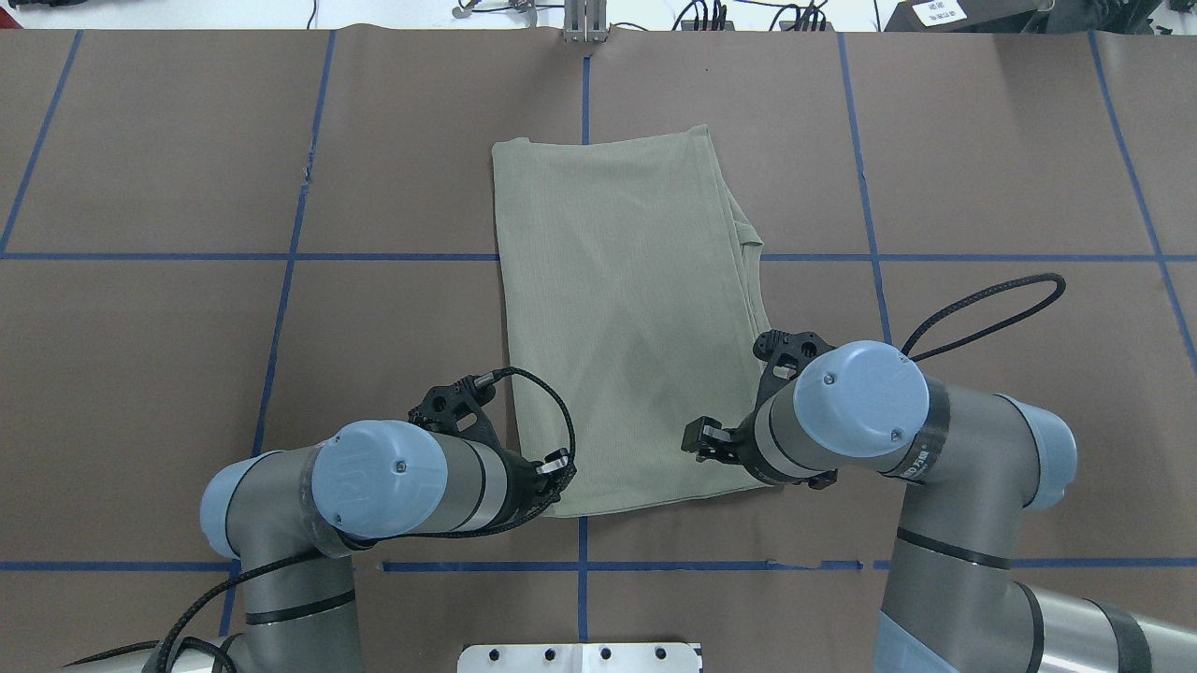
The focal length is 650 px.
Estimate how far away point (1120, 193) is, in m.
0.943
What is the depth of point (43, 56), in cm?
101.6
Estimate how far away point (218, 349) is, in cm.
85.2
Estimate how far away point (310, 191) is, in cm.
93.1
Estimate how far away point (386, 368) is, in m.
0.838
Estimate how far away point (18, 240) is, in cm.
89.5
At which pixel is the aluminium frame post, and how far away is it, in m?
(584, 21), 0.991 m
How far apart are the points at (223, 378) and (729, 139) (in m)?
0.768
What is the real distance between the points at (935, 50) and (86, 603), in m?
1.370
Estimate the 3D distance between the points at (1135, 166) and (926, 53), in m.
0.345
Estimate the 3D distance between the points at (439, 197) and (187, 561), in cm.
54.9
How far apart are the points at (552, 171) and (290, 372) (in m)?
0.440
